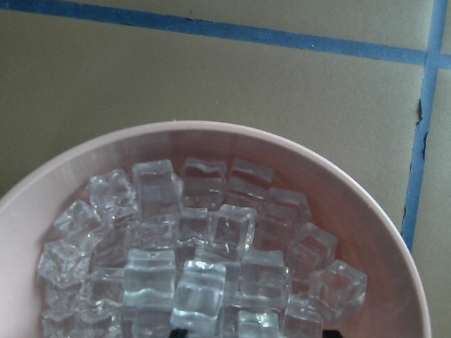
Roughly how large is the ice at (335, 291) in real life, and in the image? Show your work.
True span ≈ 3.2 cm
Edges: (313, 304), (365, 274)
Span in the image = √((365 - 313)² + (304 - 274)²) = 60 px
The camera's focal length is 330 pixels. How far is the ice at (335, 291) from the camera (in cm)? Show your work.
Distance = focal length × true span / span in the image = 330 × 3.2 / 60 = 17.6 cm
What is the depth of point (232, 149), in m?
0.159
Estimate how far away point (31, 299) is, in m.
0.173
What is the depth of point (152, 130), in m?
0.123
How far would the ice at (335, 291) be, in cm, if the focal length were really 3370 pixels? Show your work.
Distance = focal length × true span / span in the image = 3370 × 3.2 / 60 = 179.7 cm
